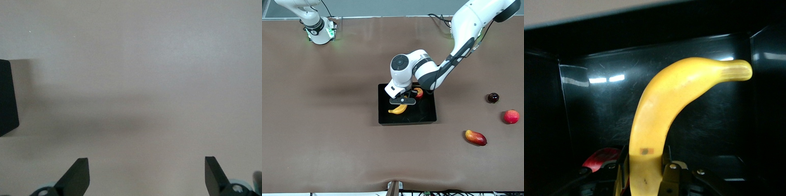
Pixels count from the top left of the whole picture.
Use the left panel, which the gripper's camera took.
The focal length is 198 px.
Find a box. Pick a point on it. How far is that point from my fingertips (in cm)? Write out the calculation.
Where the fingertips would meet: at (146, 160), depth ≈ 16.4 cm
Box: at (5, 99), depth ≈ 58.4 cm
Forward = object depth - fingertip depth = 58.4 - 16.4 = 42.0 cm
Right of the fingertips ≈ -45.2 cm
Down from the fingertips ≈ -2.8 cm
Total distance = √(forward² + right² + down²) = √(42.0² + (-45.2)² + (-2.8)²) = 61.8 cm
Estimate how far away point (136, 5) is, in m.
0.61
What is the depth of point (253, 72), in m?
0.63
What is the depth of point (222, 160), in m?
0.66
